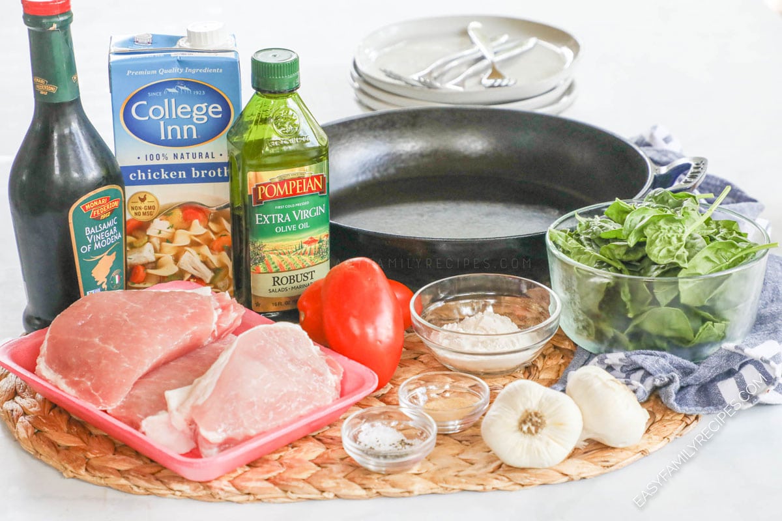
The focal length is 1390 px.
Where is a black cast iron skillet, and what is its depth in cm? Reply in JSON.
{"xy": [474, 185], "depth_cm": 121.3}
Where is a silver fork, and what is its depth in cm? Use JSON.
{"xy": [439, 66], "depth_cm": 144.1}
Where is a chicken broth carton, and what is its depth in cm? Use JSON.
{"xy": [176, 152], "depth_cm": 99.5}
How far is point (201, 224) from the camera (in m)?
1.021
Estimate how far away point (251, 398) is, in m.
0.879
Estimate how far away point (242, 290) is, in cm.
102.9
